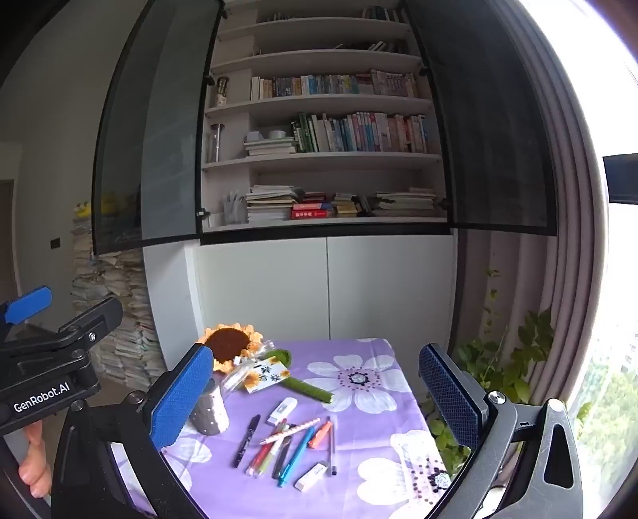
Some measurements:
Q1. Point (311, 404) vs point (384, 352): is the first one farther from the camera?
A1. no

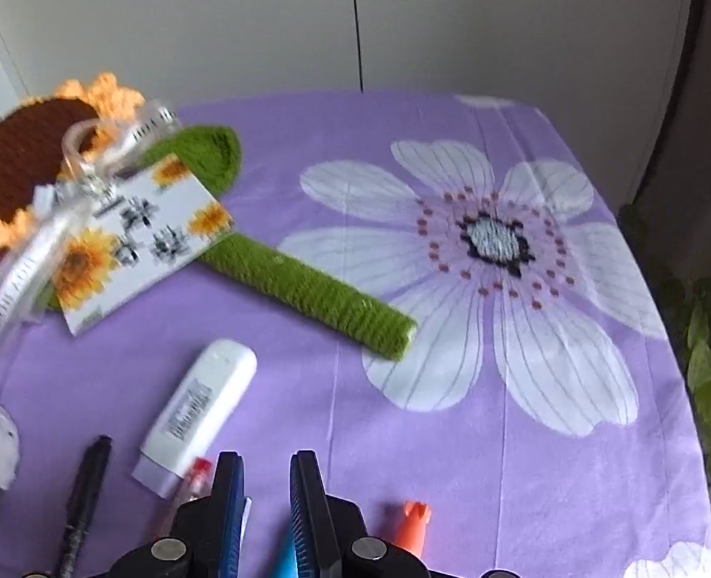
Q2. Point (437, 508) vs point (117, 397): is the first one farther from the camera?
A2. no

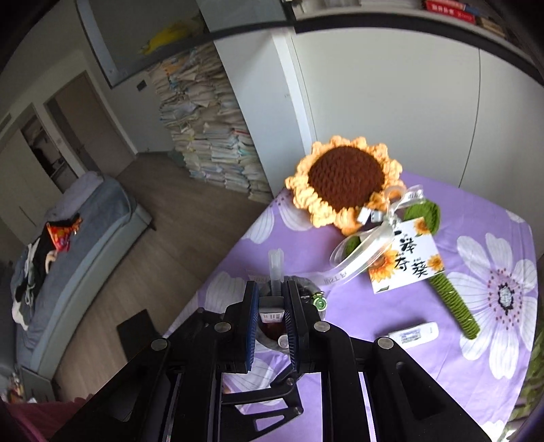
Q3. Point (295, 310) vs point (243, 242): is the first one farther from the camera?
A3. no

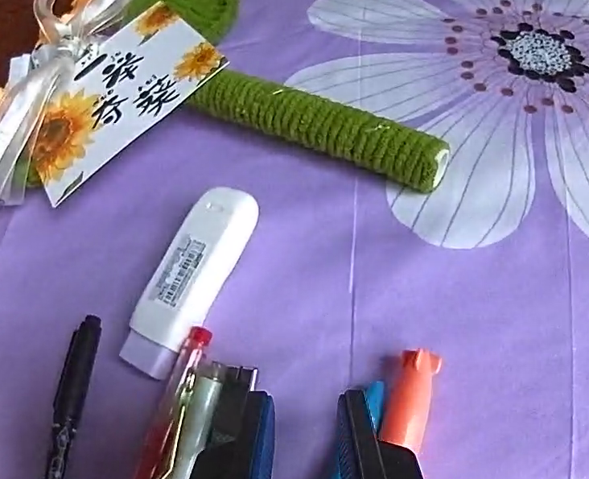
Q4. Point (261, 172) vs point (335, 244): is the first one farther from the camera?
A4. yes

